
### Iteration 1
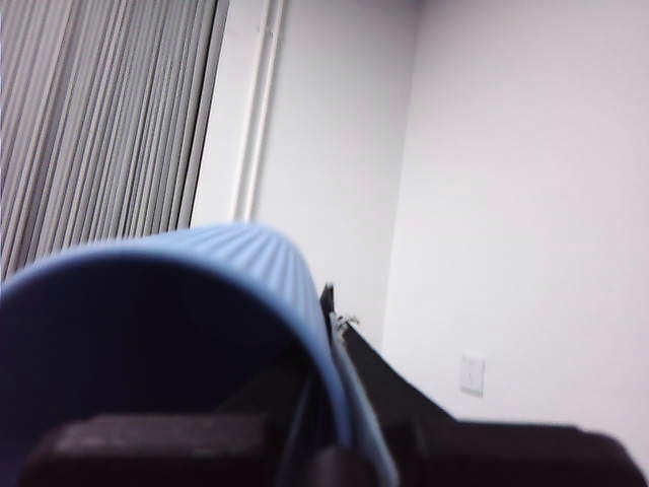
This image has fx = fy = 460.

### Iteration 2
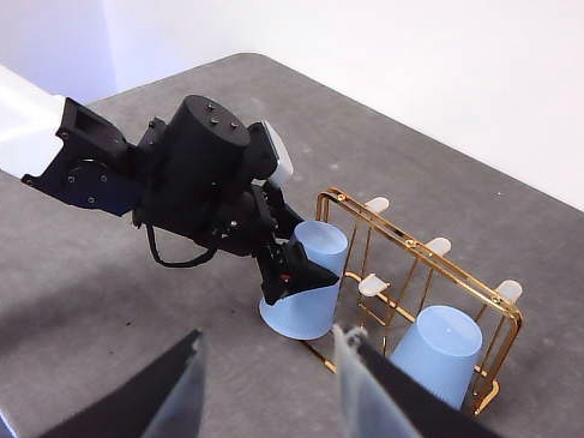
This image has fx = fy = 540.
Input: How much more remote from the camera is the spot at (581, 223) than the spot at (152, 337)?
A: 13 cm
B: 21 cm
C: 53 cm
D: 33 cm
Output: B: 21 cm
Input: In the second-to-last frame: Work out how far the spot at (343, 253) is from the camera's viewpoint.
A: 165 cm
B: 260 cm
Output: A: 165 cm
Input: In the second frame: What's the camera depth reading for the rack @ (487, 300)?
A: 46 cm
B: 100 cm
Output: A: 46 cm
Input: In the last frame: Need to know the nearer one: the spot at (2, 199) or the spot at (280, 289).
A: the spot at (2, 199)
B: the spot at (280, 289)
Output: B: the spot at (280, 289)
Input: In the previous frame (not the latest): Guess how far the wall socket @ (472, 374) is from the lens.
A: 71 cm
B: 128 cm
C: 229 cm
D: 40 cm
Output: B: 128 cm
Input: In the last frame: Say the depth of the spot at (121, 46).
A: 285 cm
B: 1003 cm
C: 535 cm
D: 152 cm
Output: D: 152 cm
